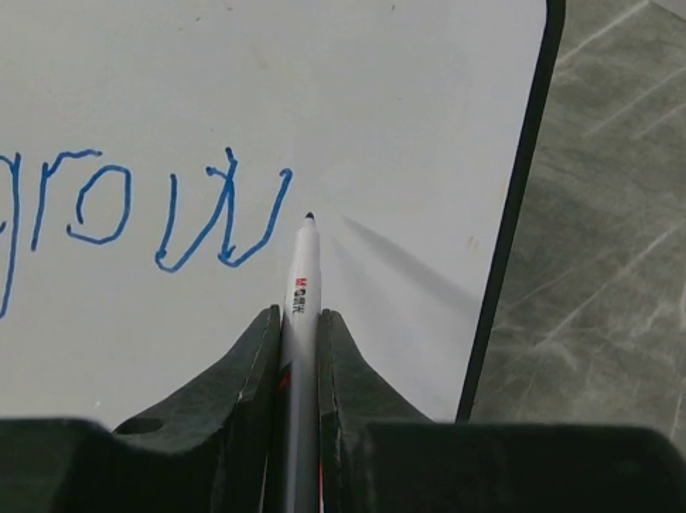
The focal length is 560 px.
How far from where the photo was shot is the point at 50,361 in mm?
248

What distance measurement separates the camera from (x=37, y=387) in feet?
0.84

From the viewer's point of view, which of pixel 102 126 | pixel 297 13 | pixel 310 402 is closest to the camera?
pixel 310 402

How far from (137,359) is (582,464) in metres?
0.24

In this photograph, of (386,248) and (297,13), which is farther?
(386,248)

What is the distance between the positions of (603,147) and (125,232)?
0.25 m

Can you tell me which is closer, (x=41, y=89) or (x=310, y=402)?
(x=310, y=402)

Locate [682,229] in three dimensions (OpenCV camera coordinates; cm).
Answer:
(17.9, -1.4, 29.8)

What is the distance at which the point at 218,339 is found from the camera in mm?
234

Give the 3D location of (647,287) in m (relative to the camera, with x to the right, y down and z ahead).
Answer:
(0.160, 0.016, 0.297)

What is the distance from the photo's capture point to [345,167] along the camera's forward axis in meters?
0.20

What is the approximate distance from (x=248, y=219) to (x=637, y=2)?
10.35 inches

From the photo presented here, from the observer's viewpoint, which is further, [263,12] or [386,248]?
[386,248]

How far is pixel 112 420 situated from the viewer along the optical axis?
258 mm

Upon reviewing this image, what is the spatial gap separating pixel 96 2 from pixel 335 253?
0.401ft

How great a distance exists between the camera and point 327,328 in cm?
12.9

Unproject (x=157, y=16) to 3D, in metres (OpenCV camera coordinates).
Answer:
(-0.064, -0.082, 0.186)

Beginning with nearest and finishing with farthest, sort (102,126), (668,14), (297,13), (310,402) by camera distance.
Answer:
(310,402)
(297,13)
(102,126)
(668,14)

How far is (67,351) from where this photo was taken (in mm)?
245

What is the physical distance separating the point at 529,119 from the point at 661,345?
0.18 metres

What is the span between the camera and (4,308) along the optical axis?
0.24m

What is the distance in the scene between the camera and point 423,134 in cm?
19.2

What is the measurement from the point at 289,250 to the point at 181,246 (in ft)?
0.14
